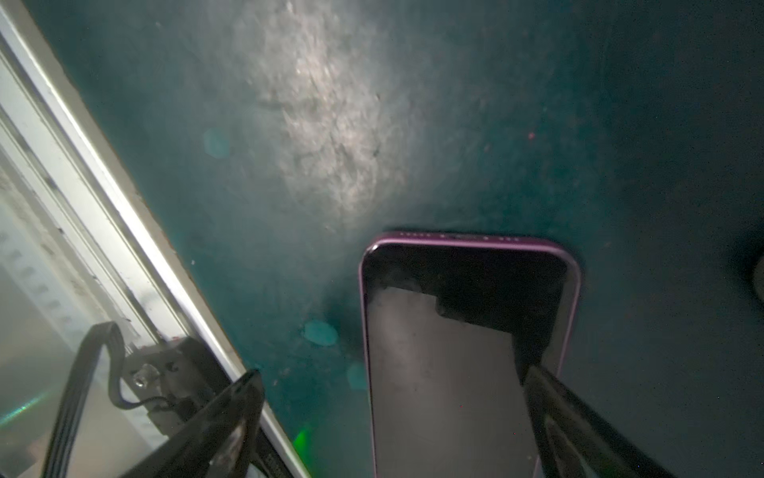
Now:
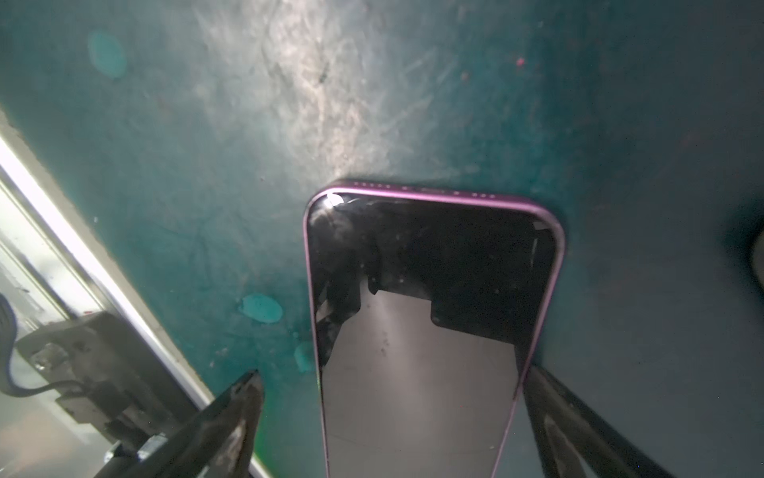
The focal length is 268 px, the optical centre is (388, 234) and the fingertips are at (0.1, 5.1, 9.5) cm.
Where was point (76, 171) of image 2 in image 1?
[183, 226]
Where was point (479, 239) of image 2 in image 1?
[508, 274]
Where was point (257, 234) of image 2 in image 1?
[319, 271]
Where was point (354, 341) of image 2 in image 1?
[401, 365]
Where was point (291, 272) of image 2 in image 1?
[347, 302]
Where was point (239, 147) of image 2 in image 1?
[309, 205]
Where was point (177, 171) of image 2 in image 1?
[260, 223]
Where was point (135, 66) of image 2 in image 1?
[235, 150]
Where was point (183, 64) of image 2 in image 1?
[270, 147]
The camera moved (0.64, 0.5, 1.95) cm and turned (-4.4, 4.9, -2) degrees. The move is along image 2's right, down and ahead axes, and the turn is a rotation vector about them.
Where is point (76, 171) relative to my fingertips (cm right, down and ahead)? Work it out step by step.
In image 1: (183, 226)
Lens distortion: small
Corrected for the turn = (183, 226) rotated by (4.4, -4.9, 2) degrees = (143, 196)
Shift in x = 143 - 76 = 67 px
Pixels from centre = 143 - 388 = -245 px
Depth = (focal length * move right - pixels from centre * move ahead) / shift = (268 * 0.64 - (-245) * 1.95) / 67 = (171.52 - (-477.75)) / 67 = 649.27 / 67 = 9.7 cm
Right of the camera ~ -11.3 cm
Down from the camera ~ -2.1 cm
Offset = (right, down, depth) - fingertips = (-11.3, -2.1, 9.7) - (0.1, 5.1, 9.5) = (-11.4, -7.2, 0.2) cm
Is that point where the fingertips would close? no
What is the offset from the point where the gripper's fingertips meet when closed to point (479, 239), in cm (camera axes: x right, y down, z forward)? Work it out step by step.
In image 1: (508, 274)
Lens distortion: small, but non-square pixels can throw off triangulation
Depth ~ 7.7 cm
Right of the camera = (x - centre x) * depth / focal length = (479 - 388) * 7.7 / 268 = 2.6 cm
Down from the camera = (y - centre y) * depth / focal length = (239 - 234) * 7.7 / 268 = 0.1 cm
Offset = (right, down, depth) - fingertips = (2.6, 0.1, 7.7) - (0.1, 5.1, 9.5) = (2.5, -5.0, -1.8) cm
Is that point where the fingertips would close? no
